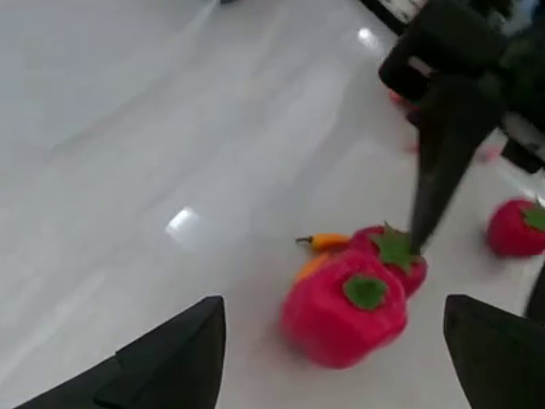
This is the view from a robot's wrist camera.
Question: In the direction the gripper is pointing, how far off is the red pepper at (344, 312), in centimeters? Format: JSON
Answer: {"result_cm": 15.2}

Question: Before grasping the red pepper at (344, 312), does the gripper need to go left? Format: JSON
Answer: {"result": false}

